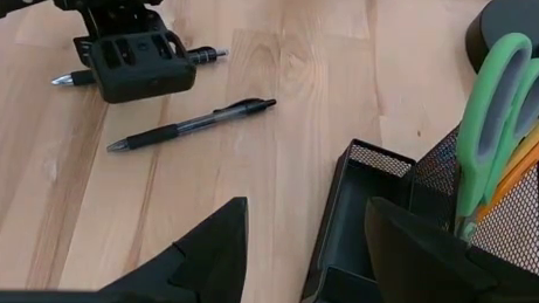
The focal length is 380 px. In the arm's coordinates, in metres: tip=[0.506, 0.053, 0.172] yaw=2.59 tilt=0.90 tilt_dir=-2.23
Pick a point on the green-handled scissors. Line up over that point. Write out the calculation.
Green-handled scissors: at (513, 85)
Where the gripper would land: (252, 301)
Error right in the picture ≈ 0.119 m
Error up in the picture ≈ 0.084 m
Picture right, in the arm's axes = (cos(yaw), sin(yaw)) = (cos(2.59), sin(2.59)) = (-0.852, 0.524)
Picture up, in the arm's axes = (-sin(yaw), cos(yaw)) = (-0.524, -0.852)
Move = error right × picture right + error up × picture up = 0.119 × (-0.852, 0.524) + 0.084 × (-0.524, -0.852) = (-0.145, -0.009) m
New position = tip + move = (0.506, 0.053) + (-0.145, -0.009) = (0.361, 0.044) m
Length of the move = √((-0.145)² + (-0.009)²) = 0.145 m
Lined up already (within 0.02 m)? 0.145 ≥ 0.02, so no
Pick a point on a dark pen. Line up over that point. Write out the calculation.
Dark pen: at (250, 105)
Where the gripper would land: (252, 301)
Error right in the picture ≈ -0.006 m
Error up in the picture ≈ 0.153 m
Picture right, in the arm's axes = (cos(yaw), sin(yaw)) = (cos(2.59), sin(2.59)) = (-0.852, 0.524)
Picture up, in the arm's axes = (-sin(yaw), cos(yaw)) = (-0.524, -0.852)
Move = error right × picture right + error up × picture up = -0.006 × (-0.852, 0.524) + 0.153 × (-0.524, -0.852) = (-0.075, -0.134) m
New position = tip + move = (0.506, 0.053) + (-0.075, -0.134) = (0.431, -0.081) m
Length of the move = √((-0.075)² + (-0.134)²) = 0.154 m
Lined up already (within 0.02 m)? 0.154 ≥ 0.02, so no
